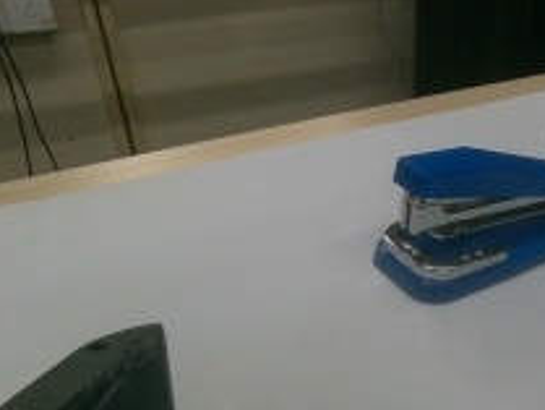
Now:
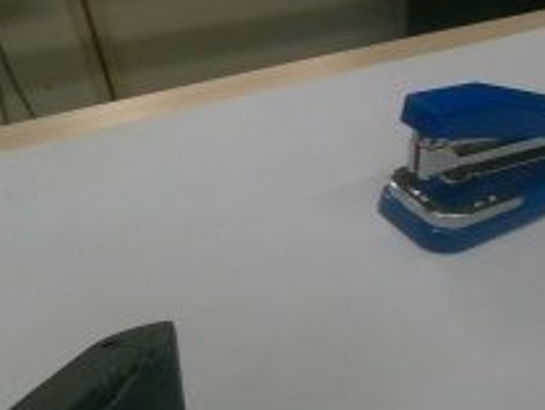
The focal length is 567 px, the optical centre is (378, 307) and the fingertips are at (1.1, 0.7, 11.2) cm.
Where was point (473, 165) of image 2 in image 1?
[460, 222]
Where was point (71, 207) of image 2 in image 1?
[88, 255]
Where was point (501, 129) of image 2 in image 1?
[487, 189]
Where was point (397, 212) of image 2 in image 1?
[390, 265]
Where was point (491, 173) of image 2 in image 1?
[477, 230]
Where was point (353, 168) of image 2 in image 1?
[352, 222]
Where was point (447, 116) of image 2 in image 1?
[435, 177]
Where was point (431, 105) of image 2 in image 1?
[421, 167]
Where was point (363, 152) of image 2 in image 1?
[363, 208]
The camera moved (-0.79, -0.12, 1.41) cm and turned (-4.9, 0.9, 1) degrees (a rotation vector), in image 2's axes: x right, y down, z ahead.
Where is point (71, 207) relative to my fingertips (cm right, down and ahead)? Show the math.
Match in image 1: (88, 255)
Lens distortion: small
Without the rotation = (88, 255) rotated by (4.9, -0.9, -1) degrees = (72, 210)
Disparity in y = 210 − 207 = 3 px, too small to triangulate
Depth ≈ 28.0 cm
Right of the camera ≈ -15.3 cm
Down from the camera ≈ -5.0 cm
From the fingertips = (right, down, depth) − fingertips = (-15.3, -5.0, 28.0) − (1.1, 0.7, 11.2) = (-16.4, -5.7, 16.8) cm
Would the fingertips close on that exact spot? no
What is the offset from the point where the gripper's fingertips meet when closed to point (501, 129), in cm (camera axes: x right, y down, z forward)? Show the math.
Match in image 1: (487, 189)
Lens distortion: small
Without the rotation = (487, 189) rotated by (4.9, -0.9, -1) degrees = (478, 136)
Disparity in x = 478 − 501 = -23 px
Pixels from centre = 478 − 378 = 100 px
Depth = (focal length × move right − pixels from centre × move ahead) ÷ disparity = (567 × (-0.79) − 100 × 1.41) ÷ (-23) = (-447.93 − 141) ÷ (-23) = -588.93 ÷ (-23) = 25.6 cm
Right of the camera = (x − centre x) × depth ÷ focal length = (501 − 378) × 25.6 ÷ 567 = 5.6 cm
Down from the camera = (y − centre y) × depth ÷ focal length = (129 − 307) × 25.6 ÷ 567 = -8.0 cm
From the fingertips = (right, down, depth) − fingertips = (5.6, -8.0, 25.6) − (1.1, 0.7, 11.2) = (4.5, -8.7, 14.4) cm
Would the fingertips close on that exact spot? no
